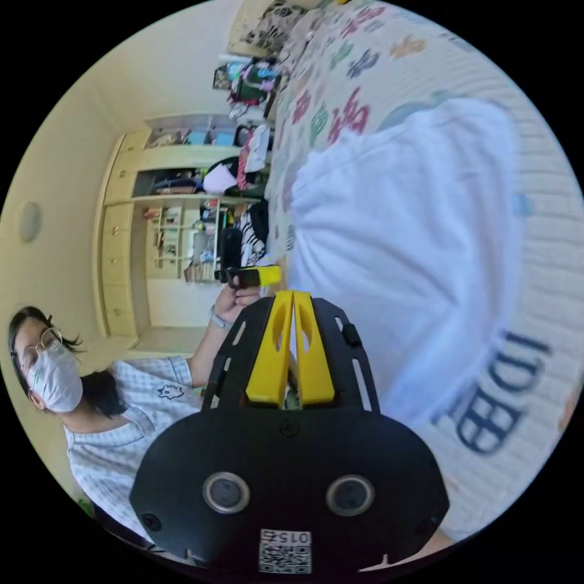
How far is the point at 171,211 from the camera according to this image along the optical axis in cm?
199.9

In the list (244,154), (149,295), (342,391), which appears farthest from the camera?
(149,295)

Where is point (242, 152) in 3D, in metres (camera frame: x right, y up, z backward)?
(-0.483, 1.356, -1.236)

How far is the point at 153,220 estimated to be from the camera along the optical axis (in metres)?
1.970

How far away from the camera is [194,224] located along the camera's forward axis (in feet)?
7.144

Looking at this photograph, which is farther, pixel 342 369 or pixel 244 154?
pixel 244 154

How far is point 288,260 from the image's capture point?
0.424m

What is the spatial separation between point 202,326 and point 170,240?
57.68 inches

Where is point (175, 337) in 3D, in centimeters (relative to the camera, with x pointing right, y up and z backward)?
(-174.0, -59.4, -212.9)

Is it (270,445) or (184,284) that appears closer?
(270,445)

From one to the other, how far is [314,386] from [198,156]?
273.3 centimetres

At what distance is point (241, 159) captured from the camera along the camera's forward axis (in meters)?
1.264

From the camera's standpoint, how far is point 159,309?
229.2cm

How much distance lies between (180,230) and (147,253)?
2.250 feet

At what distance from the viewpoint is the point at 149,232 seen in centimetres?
199.9

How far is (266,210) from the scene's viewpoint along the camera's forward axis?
2.253 feet

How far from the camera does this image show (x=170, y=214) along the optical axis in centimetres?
200.5

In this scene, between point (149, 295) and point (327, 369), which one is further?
point (149, 295)

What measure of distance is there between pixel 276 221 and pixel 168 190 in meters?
2.238

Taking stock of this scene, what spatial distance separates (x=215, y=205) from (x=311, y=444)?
251.2cm

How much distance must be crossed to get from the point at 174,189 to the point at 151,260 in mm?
1175

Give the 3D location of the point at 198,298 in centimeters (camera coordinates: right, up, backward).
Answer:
(-150.6, -3.2, -247.2)

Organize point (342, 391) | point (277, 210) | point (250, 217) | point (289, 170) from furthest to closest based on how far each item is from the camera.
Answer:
1. point (250, 217)
2. point (277, 210)
3. point (289, 170)
4. point (342, 391)
